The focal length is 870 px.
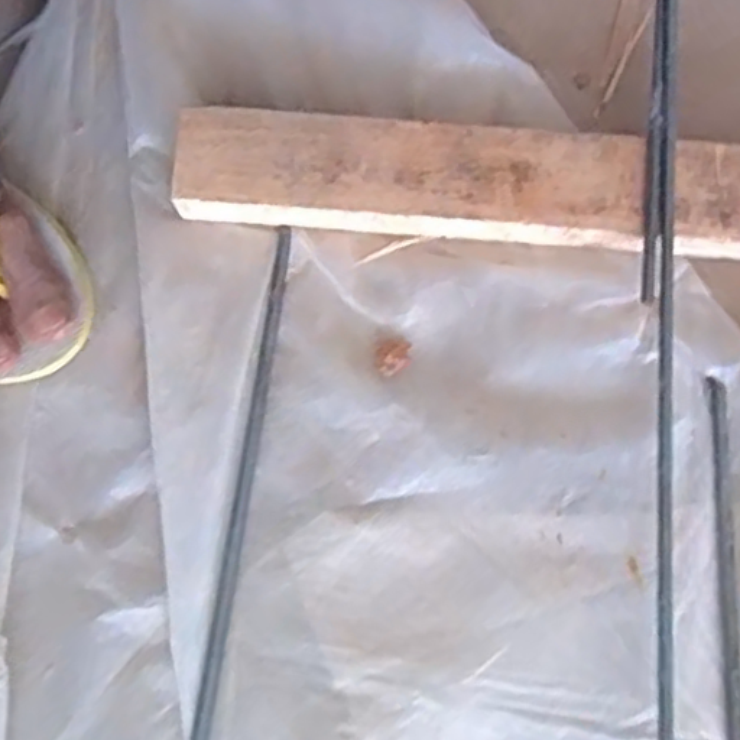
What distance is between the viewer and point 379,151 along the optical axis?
0.439 m

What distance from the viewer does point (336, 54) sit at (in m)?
0.474

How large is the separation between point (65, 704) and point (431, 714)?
0.166 meters

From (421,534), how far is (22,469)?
20.2 centimetres

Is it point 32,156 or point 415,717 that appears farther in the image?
point 32,156

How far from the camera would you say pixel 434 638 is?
437mm

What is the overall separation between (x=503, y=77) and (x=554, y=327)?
5.52 inches

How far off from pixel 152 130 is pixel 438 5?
0.177m

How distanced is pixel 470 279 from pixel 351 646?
0.187m

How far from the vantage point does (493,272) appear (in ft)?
1.527

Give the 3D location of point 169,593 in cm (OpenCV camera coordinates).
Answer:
(-9.3, 10.0, 44.2)

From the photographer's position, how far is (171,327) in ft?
1.503

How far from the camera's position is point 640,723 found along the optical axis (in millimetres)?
436

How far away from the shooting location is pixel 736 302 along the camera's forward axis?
0.470m

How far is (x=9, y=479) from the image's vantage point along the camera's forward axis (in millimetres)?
459

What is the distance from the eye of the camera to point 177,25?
1.568 feet

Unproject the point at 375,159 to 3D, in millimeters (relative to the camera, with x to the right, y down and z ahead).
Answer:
(3, -110, 439)

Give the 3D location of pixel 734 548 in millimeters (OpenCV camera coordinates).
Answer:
(180, 84, 449)

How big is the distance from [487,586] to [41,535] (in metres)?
0.218
